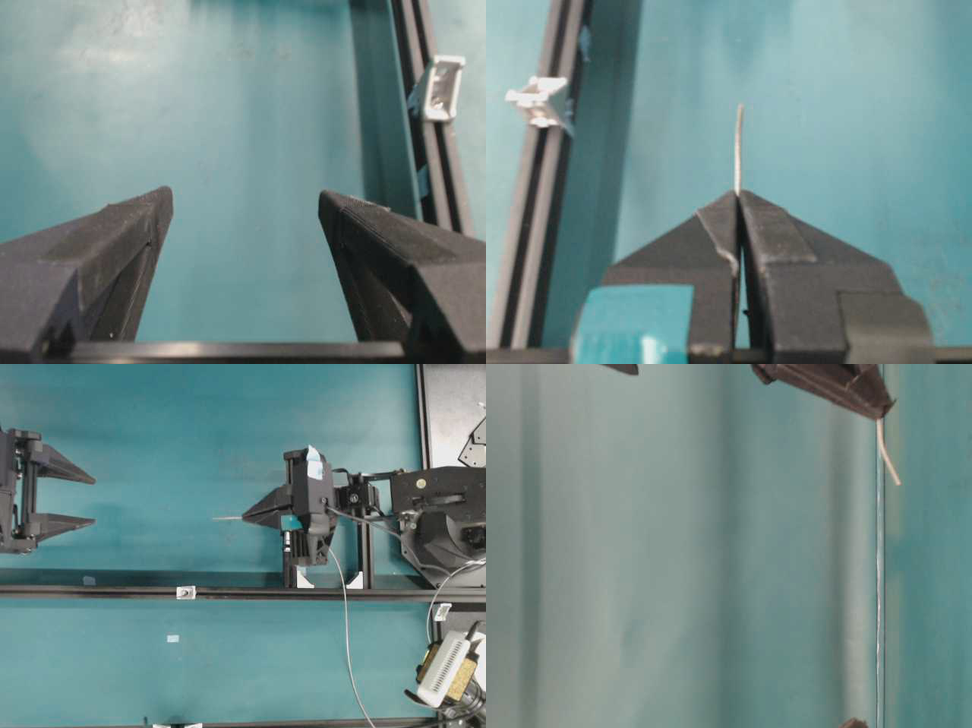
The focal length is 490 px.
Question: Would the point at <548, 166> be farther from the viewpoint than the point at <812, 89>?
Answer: nope

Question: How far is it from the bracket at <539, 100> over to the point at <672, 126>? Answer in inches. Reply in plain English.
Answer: A string stretched from the bracket at <539, 100> to the point at <672, 126> would measure 3.5 in.

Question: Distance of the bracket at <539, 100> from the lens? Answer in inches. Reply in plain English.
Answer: The camera sees the bracket at <539, 100> at a depth of 9.5 in.

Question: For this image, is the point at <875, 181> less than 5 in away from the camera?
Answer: nope

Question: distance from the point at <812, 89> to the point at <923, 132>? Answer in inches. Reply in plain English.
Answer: A string stretched from the point at <812, 89> to the point at <923, 132> would measure 3.0 in.

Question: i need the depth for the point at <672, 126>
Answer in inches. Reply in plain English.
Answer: In camera coordinates, the point at <672, 126> has a depth of 12.2 in.

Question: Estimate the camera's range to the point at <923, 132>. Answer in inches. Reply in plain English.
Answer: The depth of the point at <923, 132> is 12.3 in.

